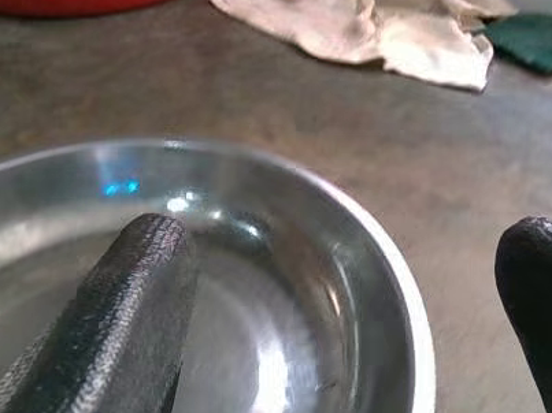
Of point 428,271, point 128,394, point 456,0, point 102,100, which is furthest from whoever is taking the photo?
point 456,0

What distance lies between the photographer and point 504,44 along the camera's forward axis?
1.211ft

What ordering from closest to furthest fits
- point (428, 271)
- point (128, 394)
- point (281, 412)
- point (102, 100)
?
point (128, 394), point (281, 412), point (428, 271), point (102, 100)

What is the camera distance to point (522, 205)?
0.245 meters

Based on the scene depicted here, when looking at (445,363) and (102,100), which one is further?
(102,100)

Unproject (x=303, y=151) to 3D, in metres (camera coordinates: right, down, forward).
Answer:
(0.014, -0.028, 0.278)

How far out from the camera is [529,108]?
31.4cm

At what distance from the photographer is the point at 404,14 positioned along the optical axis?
0.410m

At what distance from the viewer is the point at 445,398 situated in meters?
0.169

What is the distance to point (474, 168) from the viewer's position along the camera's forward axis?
268 millimetres

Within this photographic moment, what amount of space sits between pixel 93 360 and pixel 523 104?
315 mm

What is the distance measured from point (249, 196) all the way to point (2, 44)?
26.8 centimetres

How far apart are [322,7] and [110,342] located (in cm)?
40.0

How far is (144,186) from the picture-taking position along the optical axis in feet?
0.719

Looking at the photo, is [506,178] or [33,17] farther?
[33,17]

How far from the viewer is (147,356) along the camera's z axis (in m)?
0.070

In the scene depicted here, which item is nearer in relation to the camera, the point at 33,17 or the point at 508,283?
the point at 508,283

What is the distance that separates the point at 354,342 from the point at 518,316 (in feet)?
0.257

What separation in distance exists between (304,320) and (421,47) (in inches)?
9.78

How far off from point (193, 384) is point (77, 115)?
0.617ft

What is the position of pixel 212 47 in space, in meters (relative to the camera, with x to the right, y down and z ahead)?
(-0.043, -0.109, 0.379)

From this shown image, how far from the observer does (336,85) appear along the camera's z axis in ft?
1.104

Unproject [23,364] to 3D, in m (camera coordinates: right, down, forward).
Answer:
(-0.028, 0.018, 0.064)
